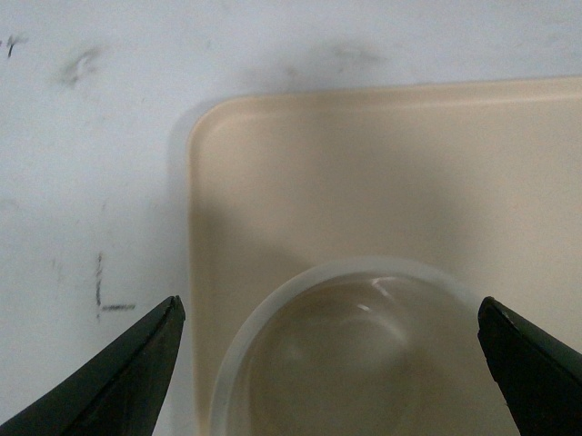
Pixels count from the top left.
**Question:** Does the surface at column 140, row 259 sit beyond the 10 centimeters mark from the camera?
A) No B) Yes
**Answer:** B

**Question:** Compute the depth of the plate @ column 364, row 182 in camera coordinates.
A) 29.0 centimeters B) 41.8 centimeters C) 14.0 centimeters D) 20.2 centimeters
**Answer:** D

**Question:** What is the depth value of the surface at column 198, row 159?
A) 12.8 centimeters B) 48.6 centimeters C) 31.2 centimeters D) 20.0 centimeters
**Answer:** D

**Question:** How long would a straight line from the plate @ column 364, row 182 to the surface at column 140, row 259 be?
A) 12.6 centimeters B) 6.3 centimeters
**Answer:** A

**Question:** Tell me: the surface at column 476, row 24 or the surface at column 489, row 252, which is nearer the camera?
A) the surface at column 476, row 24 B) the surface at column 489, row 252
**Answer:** B

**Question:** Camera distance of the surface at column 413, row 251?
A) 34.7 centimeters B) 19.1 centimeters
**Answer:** B

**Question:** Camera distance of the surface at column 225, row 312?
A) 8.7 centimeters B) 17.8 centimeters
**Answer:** B

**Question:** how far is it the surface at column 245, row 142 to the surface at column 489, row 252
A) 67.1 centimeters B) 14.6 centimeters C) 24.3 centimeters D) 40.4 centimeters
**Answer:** B

